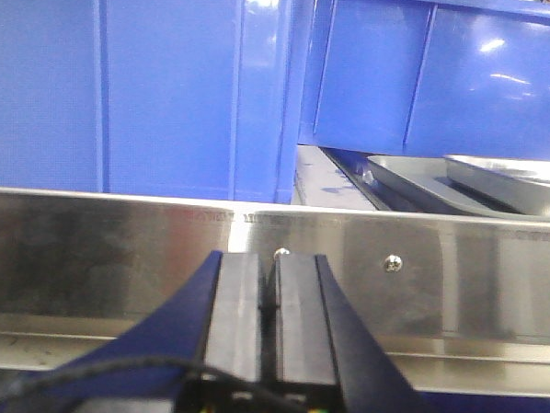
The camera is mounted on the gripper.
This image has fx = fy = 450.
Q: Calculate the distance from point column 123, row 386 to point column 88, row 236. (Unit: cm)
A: Close to 17.8 cm.
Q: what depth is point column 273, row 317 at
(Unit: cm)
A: 9.4 cm, roughly.
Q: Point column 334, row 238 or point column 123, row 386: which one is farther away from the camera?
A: I think point column 334, row 238.
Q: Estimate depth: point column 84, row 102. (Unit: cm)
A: Around 23.5 cm.
